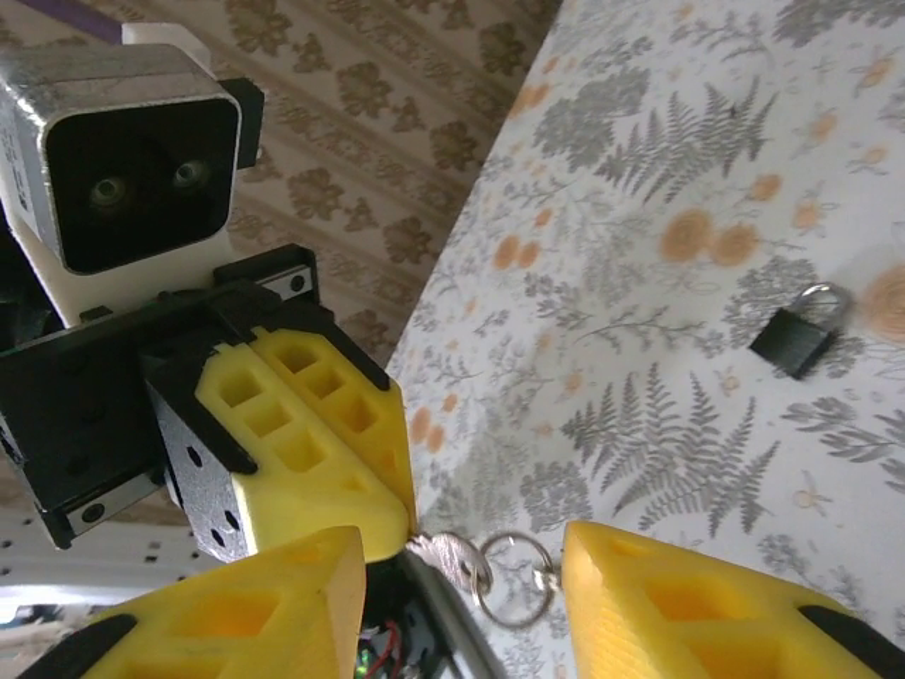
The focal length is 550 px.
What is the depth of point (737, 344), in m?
0.318
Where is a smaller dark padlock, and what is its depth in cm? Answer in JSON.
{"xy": [789, 343], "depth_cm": 28.2}
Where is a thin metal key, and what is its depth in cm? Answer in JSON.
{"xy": [447, 552], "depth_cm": 12.4}
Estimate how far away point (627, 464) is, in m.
0.353
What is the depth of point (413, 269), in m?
0.775
